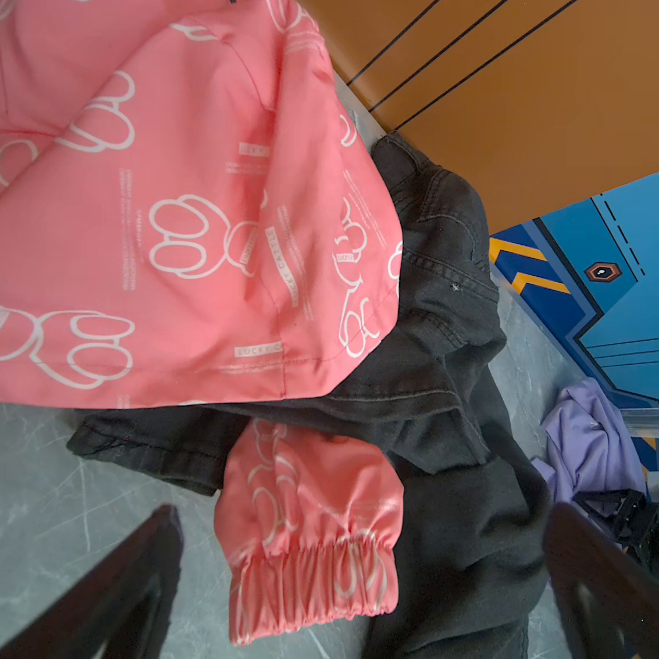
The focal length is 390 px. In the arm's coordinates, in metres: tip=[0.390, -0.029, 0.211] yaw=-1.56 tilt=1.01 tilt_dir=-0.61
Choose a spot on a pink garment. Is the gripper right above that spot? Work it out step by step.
Pink garment: pixel (309, 512)
Spot straight below the gripper: (142, 472)
Gap right in the image ≈ 0.050 m
Gap up in the image ≈ -0.015 m
Image right, in the arm's axes = (cos(yaw), sin(yaw)) = (cos(-1.56), sin(-1.56)) = (0.011, -1.000)
Image up, in the arm's axes = (-sin(yaw), cos(yaw)) = (1.000, 0.011)
Move = gap right × image right + gap up × image up = 0.050 × (0.011, -1.000) + (-0.015) × (1.000, 0.011) = (-0.014, -0.050) m
Goal = tip + move = (0.390, -0.029) + (-0.014, -0.050) = (0.376, -0.079) m
Length of the move = √((-0.014)² + (-0.050)²) = 0.052 m
Lined up (within 0.02 m)? 0.052 ≥ 0.02, so no
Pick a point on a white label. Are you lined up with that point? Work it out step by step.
White label: pixel (259, 349)
Spot straight below the gripper: (142, 472)
Gap right in the image ≈ 0.033 m
Gap up in the image ≈ 0.062 m
Image right, in the arm's axes = (cos(yaw), sin(yaw)) = (cos(-1.56), sin(-1.56)) = (0.011, -1.000)
Image up, in the arm's axes = (-sin(yaw), cos(yaw)) = (1.000, 0.011)
Move = gap right × image right + gap up × image up = 0.033 × (0.011, -1.000) + 0.062 × (1.000, 0.011) = (0.062, -0.032) m
Goal = tip + move = (0.390, -0.029) + (0.062, -0.032) = (0.452, -0.061) m
Length of the move = √(0.062² + (-0.032)²) = 0.070 m
Lined up (within 0.02 m)? 0.070 ≥ 0.02, so no
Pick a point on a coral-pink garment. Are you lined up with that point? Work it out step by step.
Coral-pink garment: pixel (154, 250)
Spot straight below the gripper: (142, 472)
Gap right in the image ≈ -0.027 m, after correcting for the viewing angle (in raw pixels, the point is right of the landing spot)
Gap up in the image ≈ 0.099 m
Image right, in the arm's axes = (cos(yaw), sin(yaw)) = (cos(-1.56), sin(-1.56)) = (0.011, -1.000)
Image up, in the arm's axes = (-sin(yaw), cos(yaw)) = (1.000, 0.011)
Move = gap right × image right + gap up × image up = -0.027 × (0.011, -1.000) + 0.099 × (1.000, 0.011) = (0.099, 0.028) m
Goal = tip + move = (0.390, -0.029) + (0.099, 0.028) = (0.489, -0.001) m
Length of the move = √(0.099² + 0.028²) = 0.103 m
Lined up (within 0.02 m)? 0.103 ≥ 0.02, so no
